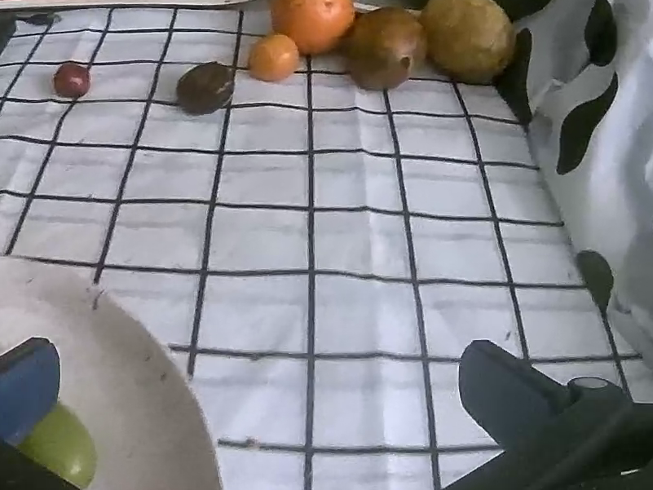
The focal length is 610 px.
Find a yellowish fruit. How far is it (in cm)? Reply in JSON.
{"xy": [467, 35], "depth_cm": 34.4}
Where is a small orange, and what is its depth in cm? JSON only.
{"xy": [274, 55], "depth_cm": 35.5}
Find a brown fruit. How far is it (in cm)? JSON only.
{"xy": [384, 47], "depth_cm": 34.1}
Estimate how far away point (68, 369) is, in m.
0.217
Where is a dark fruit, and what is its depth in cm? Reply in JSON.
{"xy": [205, 88], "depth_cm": 33.2}
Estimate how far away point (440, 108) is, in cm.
35.0
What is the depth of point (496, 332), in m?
0.244
